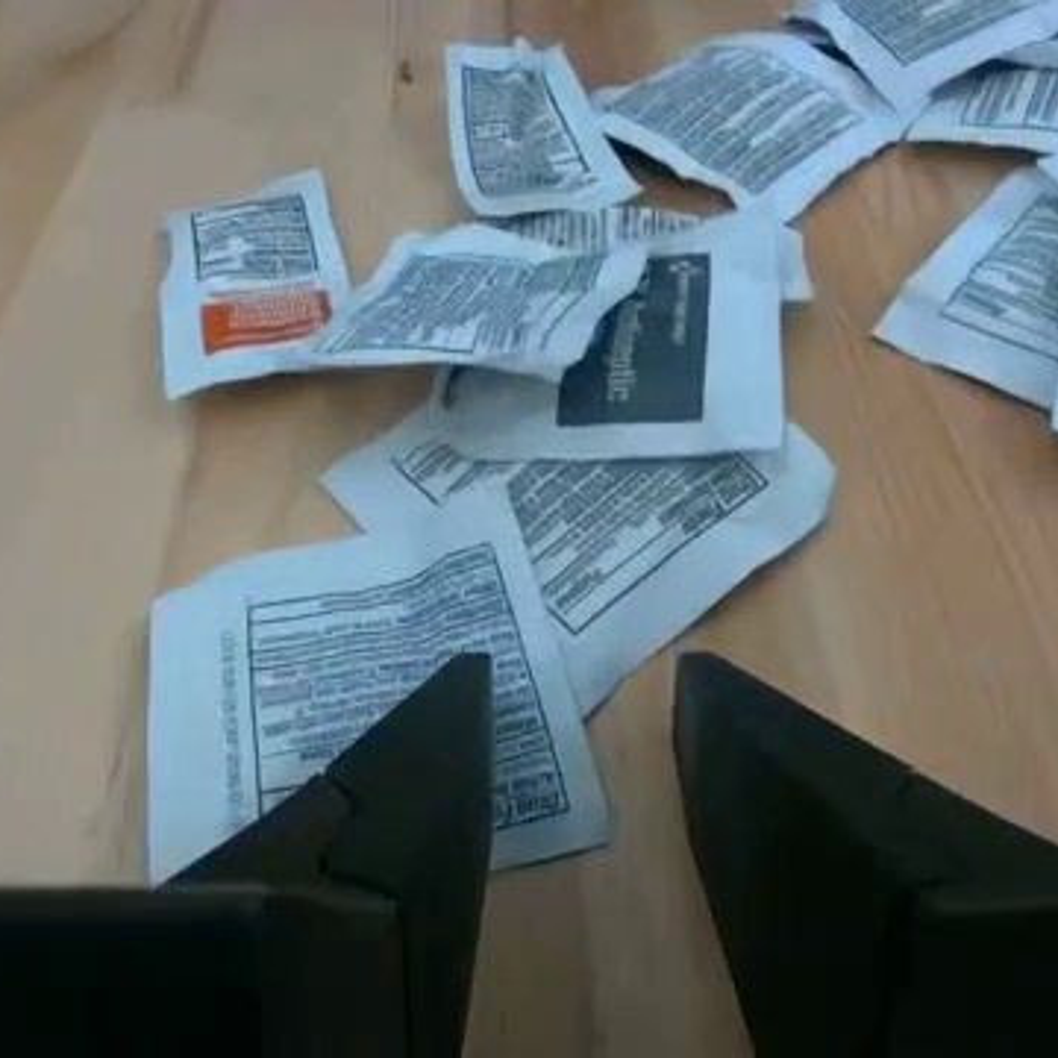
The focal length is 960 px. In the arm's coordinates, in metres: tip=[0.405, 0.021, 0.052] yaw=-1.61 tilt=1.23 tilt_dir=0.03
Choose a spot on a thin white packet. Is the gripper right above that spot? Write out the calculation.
Thin white packet: at (257, 283)
Going straight down, the gripper lands at: (592, 710)
Error right in the image ≈ -0.050 m
Error up in the image ≈ 0.086 m
Image right, in the arm's axes = (cos(yaw), sin(yaw)) = (cos(-1.61), sin(-1.61)) = (-0.039, -0.999)
Image up, in the arm's axes = (-sin(yaw), cos(yaw)) = (0.999, -0.039)
Move = error right × image right + error up × image up = -0.050 × (-0.039, -0.999) + 0.086 × (0.999, -0.039) = (0.088, 0.047) m
Target = tip + move = (0.405, 0.021) + (0.088, 0.047) = (0.493, 0.068) m
Distance to move = √(0.088² + 0.047²) = 0.100 m
Lined up (within 0.02 m)? 0.100 ≥ 0.02, so no
